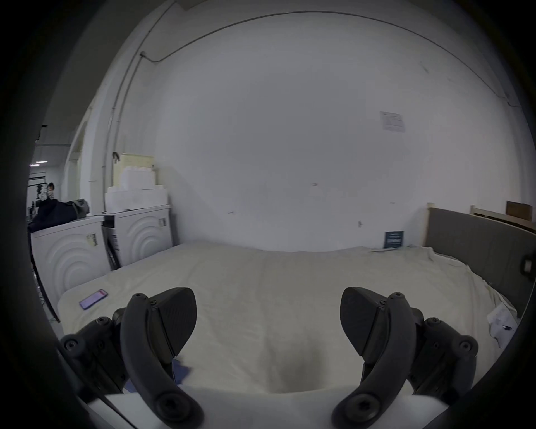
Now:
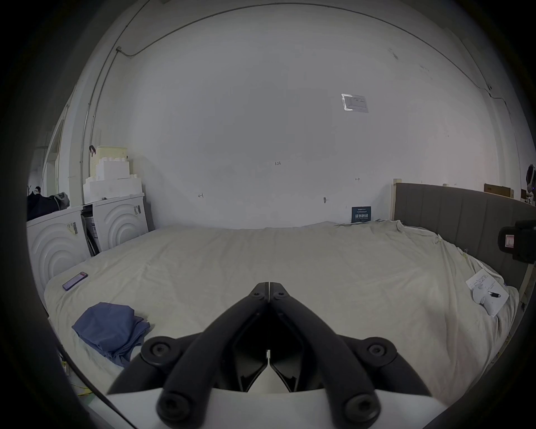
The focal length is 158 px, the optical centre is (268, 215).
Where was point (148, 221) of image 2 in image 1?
[173, 234]
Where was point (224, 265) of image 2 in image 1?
[262, 299]
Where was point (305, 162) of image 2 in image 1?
[342, 184]
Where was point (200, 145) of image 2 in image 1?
[231, 160]
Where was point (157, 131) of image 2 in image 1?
[185, 142]
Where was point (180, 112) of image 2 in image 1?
[209, 123]
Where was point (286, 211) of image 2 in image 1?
[319, 235]
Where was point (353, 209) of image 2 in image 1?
[386, 233]
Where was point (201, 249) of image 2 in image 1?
[233, 276]
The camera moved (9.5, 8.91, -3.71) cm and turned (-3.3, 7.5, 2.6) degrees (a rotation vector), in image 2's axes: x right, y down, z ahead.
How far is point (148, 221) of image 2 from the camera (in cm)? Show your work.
Same point in image 1: (173, 234)
Lens distortion: too large to triangulate
Estimated depth ~ 132.4 cm
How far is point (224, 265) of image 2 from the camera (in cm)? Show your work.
Same point in image 1: (262, 299)
Lens distortion: too large to triangulate
Estimated depth ~ 59.6 cm
